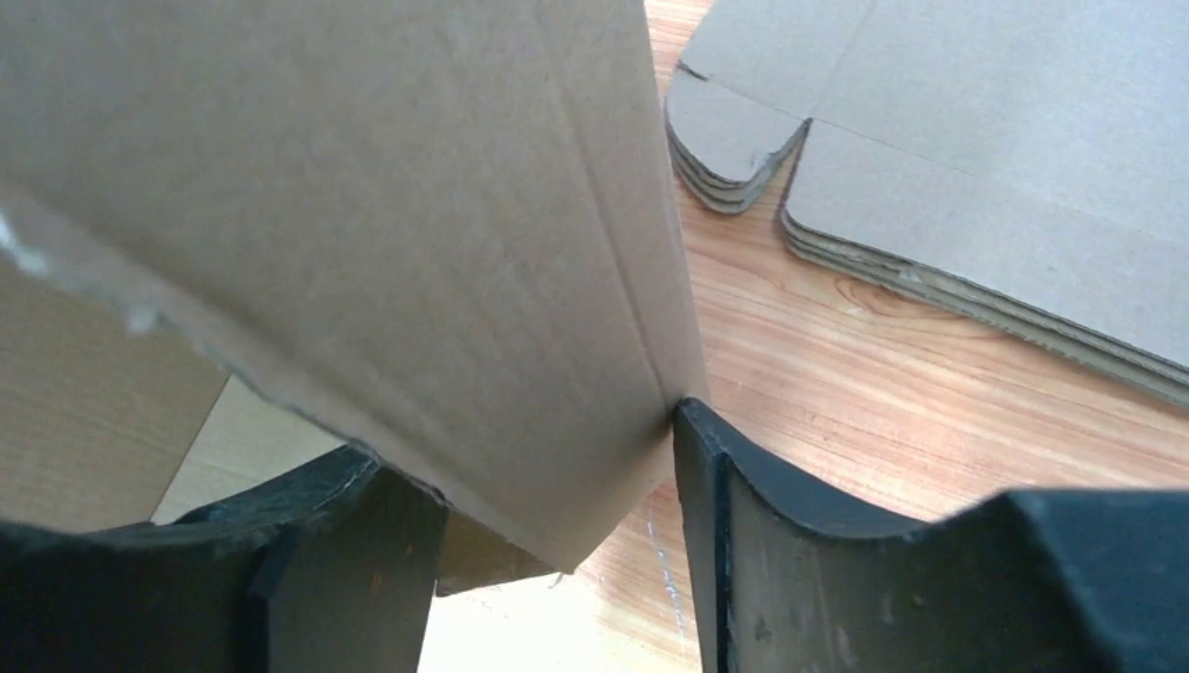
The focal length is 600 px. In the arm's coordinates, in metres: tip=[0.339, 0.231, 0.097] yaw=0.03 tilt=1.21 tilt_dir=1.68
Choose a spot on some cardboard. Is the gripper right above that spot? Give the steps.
Cardboard: pixel (348, 185)
Going straight down, the gripper lands at: (564, 405)
Error right in the image ≈ 0.002 m
Error up in the image ≈ 0.001 m
Image right, in the arm's axes = (cos(yaw), sin(yaw)) = (cos(0.03), sin(0.03)) = (1.000, 0.030)
Image up, in the arm's axes = (-sin(yaw), cos(yaw)) = (-0.030, 1.000)
Move = error right × image right + error up × image up = 0.002 × (1.000, 0.030) + 0.001 × (-0.030, 1.000) = (0.002, 0.001) m
New position = tip + move = (0.339, 0.231) + (0.002, 0.001) = (0.341, 0.232) m
Distance to move = √(0.002² + 0.001²) = 0.002 m
Lined up (within 0.02 m)? 0.002 < 0.02, so yes
